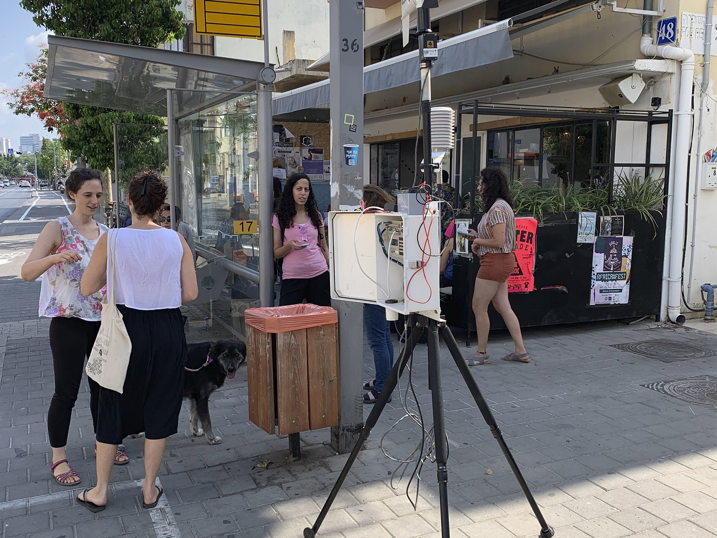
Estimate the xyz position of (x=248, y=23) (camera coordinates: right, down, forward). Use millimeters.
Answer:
(-1007, -2254, 5832)

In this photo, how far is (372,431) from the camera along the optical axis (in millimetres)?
4613

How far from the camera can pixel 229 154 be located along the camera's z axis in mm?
6801

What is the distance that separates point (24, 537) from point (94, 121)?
957cm

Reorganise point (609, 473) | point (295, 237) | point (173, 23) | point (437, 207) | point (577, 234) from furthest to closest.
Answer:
1. point (173, 23)
2. point (577, 234)
3. point (295, 237)
4. point (609, 473)
5. point (437, 207)

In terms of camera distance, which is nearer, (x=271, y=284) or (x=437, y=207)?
(x=437, y=207)

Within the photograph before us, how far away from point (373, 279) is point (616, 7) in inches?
236

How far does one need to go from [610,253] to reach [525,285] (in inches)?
48.5

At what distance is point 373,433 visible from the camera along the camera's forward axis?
458 cm

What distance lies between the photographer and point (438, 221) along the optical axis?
2.79m

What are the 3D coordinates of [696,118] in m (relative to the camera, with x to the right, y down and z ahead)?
(4.03, -1.79, 7.57)

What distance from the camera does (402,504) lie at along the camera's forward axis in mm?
3568

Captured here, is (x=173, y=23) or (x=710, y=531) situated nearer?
(x=710, y=531)

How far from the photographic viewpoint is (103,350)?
3311mm

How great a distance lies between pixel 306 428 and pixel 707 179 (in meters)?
6.23

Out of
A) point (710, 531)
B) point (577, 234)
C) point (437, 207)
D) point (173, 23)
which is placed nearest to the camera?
point (437, 207)

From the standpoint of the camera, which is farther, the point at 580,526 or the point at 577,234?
the point at 577,234

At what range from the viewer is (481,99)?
9.70 metres

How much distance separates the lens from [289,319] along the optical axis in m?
3.77

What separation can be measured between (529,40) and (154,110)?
17.7 ft

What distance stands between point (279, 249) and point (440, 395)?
2.86 meters

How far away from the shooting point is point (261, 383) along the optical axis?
3871 mm

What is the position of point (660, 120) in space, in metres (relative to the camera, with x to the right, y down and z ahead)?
(3.56, -1.75, 7.49)
